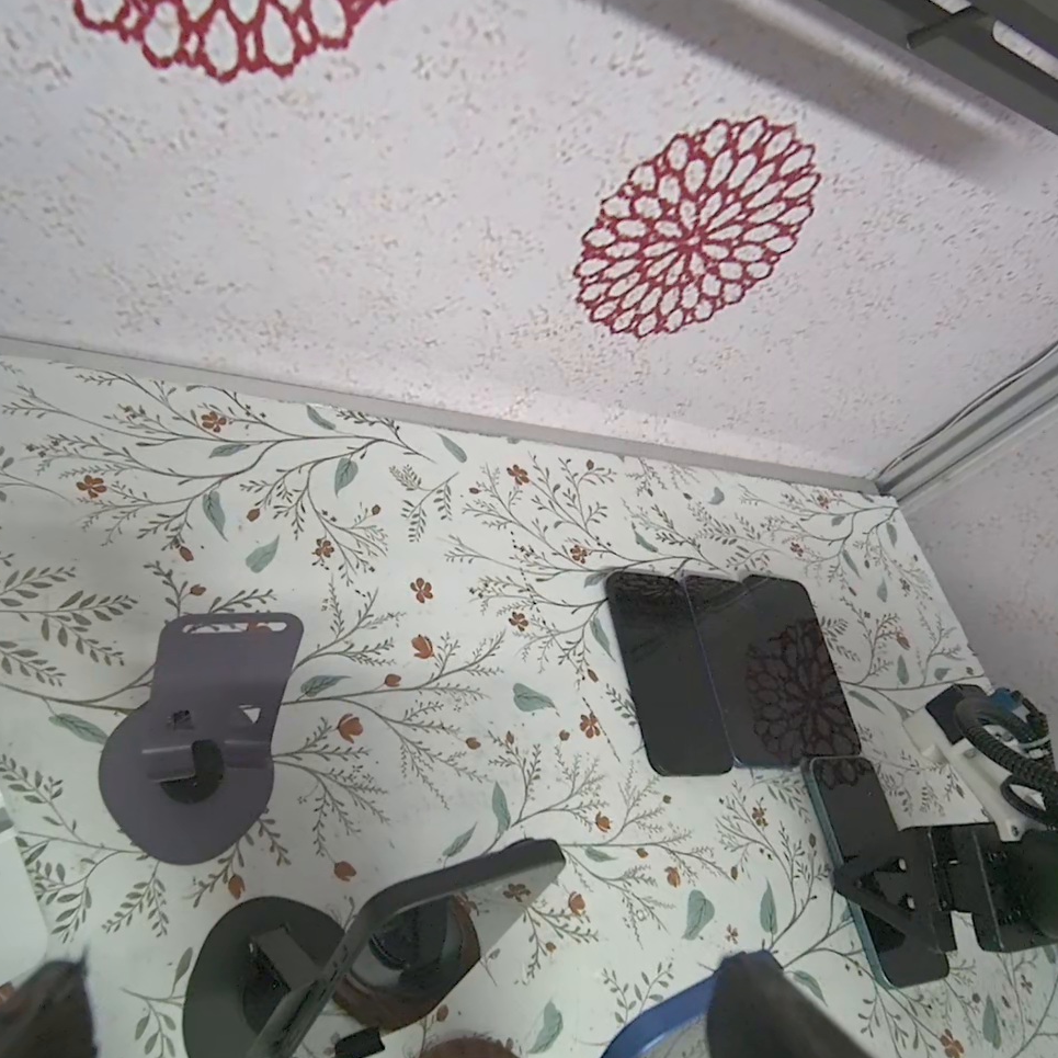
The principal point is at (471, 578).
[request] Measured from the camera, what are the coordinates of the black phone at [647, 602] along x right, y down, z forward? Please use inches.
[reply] (6.5, 0.6, 21.4)
